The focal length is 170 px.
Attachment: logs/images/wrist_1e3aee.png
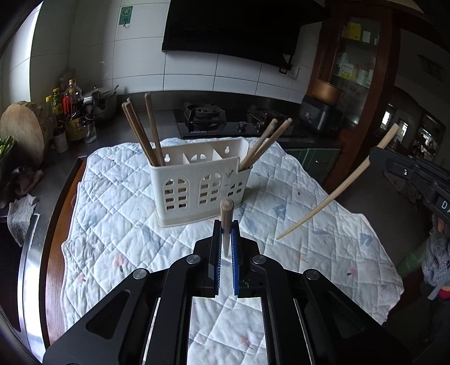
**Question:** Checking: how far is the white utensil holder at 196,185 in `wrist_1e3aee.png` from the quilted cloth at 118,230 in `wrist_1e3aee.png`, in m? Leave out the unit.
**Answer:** 0.188

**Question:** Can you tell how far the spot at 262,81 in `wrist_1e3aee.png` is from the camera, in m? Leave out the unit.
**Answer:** 1.097

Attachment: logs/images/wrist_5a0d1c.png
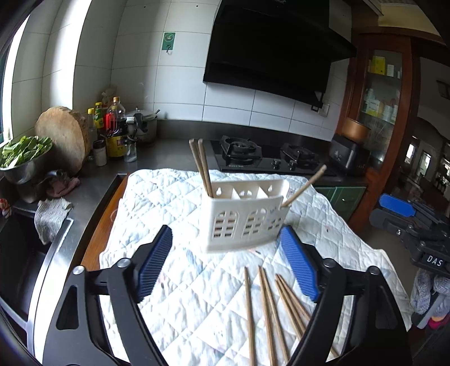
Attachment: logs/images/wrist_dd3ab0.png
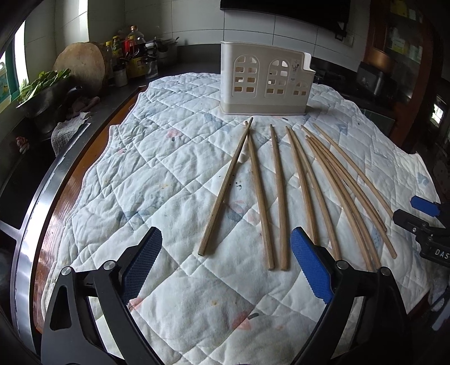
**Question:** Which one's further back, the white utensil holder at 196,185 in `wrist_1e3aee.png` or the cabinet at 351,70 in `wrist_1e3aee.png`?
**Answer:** cabinet

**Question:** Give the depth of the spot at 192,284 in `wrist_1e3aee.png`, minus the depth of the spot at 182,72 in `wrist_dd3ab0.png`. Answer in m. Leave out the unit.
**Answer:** -0.591

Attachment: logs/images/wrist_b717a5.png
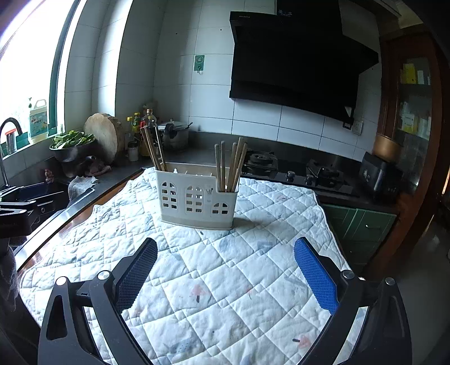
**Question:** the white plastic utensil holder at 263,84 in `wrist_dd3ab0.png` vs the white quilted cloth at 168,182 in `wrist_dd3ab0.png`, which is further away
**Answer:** white plastic utensil holder

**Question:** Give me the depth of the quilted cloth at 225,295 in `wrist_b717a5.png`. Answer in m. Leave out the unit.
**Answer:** 0.264

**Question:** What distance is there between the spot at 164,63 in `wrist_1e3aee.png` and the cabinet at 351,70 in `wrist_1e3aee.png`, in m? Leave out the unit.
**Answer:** 1.339

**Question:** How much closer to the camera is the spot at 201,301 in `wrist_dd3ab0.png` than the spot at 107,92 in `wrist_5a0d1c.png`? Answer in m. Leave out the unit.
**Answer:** 0.617

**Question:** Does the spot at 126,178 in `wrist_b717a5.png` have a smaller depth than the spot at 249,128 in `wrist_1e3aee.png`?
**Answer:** yes

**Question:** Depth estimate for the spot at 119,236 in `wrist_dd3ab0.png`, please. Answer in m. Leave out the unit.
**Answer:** 0.148

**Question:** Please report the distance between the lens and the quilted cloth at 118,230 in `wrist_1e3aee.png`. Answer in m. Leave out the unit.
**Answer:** 0.284

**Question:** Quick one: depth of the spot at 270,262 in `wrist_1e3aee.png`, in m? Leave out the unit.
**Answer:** 0.075

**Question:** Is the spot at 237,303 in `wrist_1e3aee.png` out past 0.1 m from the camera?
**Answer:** yes

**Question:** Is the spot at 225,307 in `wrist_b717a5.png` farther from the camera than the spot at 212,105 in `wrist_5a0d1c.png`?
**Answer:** no

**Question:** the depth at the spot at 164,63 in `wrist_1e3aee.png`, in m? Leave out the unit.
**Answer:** 0.804

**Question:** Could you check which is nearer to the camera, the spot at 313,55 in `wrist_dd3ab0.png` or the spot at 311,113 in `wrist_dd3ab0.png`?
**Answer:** spot at 311,113 in `wrist_dd3ab0.png`

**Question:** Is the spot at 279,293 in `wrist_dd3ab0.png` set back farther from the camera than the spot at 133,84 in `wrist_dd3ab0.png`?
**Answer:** no

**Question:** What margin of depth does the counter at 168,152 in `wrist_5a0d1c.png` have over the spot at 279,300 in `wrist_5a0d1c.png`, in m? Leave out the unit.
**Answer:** 0.589

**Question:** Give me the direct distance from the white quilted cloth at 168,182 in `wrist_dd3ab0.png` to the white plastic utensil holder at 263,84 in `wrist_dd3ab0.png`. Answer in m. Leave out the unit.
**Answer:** 0.236

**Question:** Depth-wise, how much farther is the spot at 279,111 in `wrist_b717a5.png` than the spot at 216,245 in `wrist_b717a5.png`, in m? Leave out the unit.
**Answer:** 0.674

